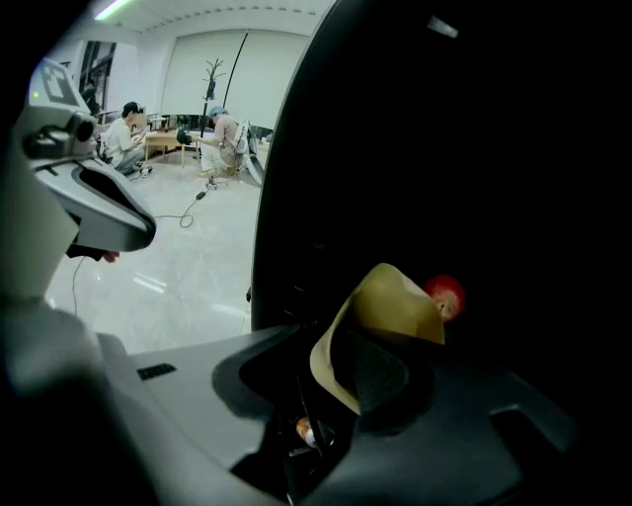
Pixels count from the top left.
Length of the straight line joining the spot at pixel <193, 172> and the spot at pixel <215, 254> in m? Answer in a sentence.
distance from the spot at pixel <193, 172> to the spot at pixel <215, 254> is roughly 1.62 metres
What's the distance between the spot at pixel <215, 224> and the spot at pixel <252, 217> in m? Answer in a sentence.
The spot at pixel <252, 217> lies at a distance from the spot at pixel <215, 224> of about 0.32 metres.
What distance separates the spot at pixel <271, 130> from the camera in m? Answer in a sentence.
From the lens, the spot at pixel <271, 130> is about 2.22 metres away.
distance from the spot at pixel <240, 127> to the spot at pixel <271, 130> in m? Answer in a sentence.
Measured in 3D, the distance from the spot at pixel <240, 127> to the spot at pixel <271, 130> is 1.30 metres.
